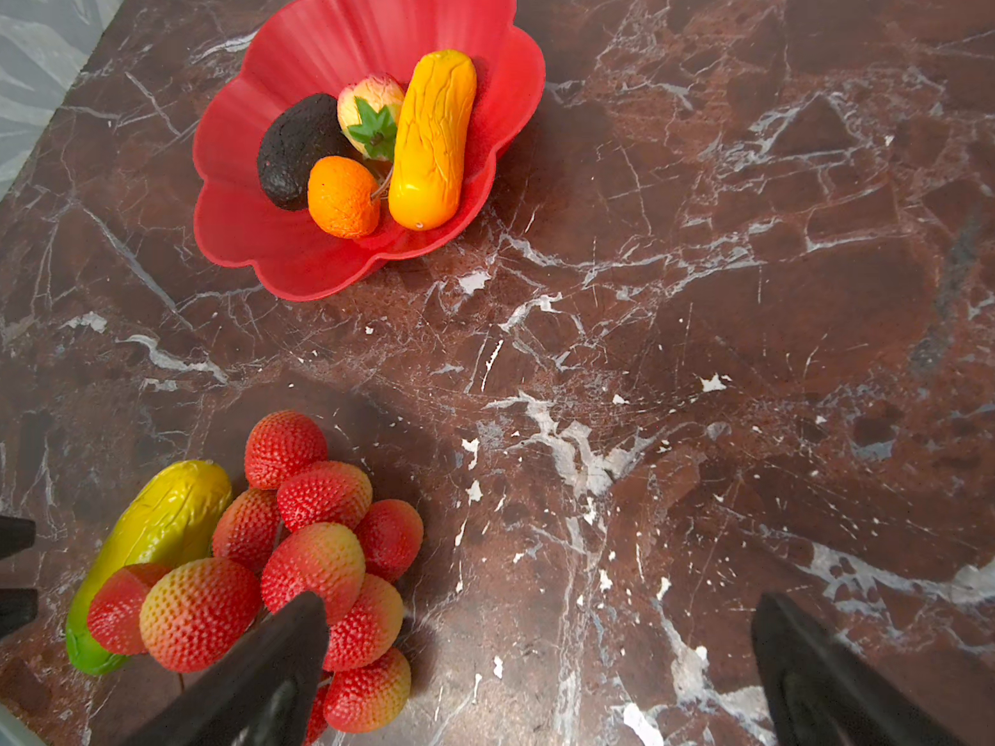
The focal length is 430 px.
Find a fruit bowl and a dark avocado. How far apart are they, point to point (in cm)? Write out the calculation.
Fruit bowl: pixel (356, 30), depth ≈ 33.6 cm
Dark avocado: pixel (305, 136), depth ≈ 29.7 cm
Offset in the image plane ≈ 9.8 cm
Depth offset = 33.6 - 29.7 = 3.9 cm
Distance = √(offset in the image plane² + depth offset²) = √(9.8² + 3.9²) = 10.5 cm
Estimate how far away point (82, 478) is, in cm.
31.9
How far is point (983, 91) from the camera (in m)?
0.24
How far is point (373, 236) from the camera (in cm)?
30.8
